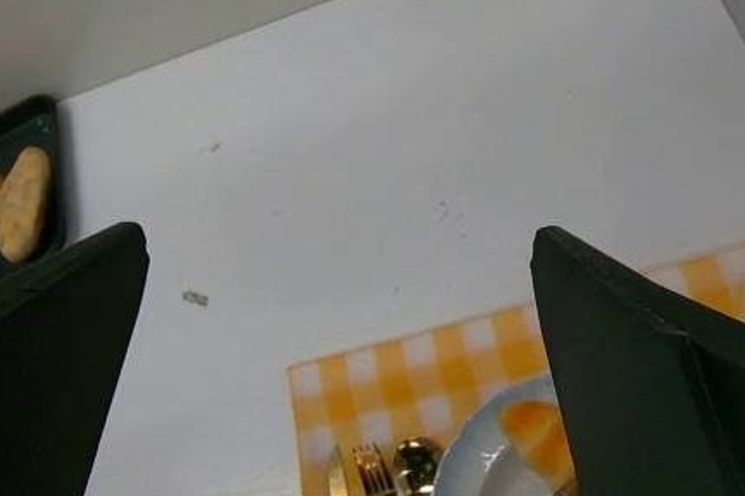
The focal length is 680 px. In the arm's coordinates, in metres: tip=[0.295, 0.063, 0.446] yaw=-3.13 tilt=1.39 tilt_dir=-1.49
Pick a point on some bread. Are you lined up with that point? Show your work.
Bread: pixel (538, 431)
Going straight down, the gripper lands at: (565, 443)
Error right in the picture ~ -0.012 m
Error up in the picture ~ 0.004 m
Picture right, in the arm's axes = (cos(yaw), sin(yaw)) = (cos(-3.13), sin(-3.13)) = (-1.000, -0.012)
Picture up, in the arm's axes = (-sin(yaw), cos(yaw)) = (0.012, -1.000)
Move = error right * picture right + error up * picture up = -0.012 * (-1.000, -0.012) + 0.004 * (0.012, -1.000) = (0.012, -0.004) m
Target = tip + move = (0.295, 0.063) + (0.012, -0.004) = (0.307, 0.059) m
Distance to move = sqrt(0.012**2 + (-0.004)**2) = 0.013 m
Lined up (within 0.02 m)? 0.013 < 0.02, so yes
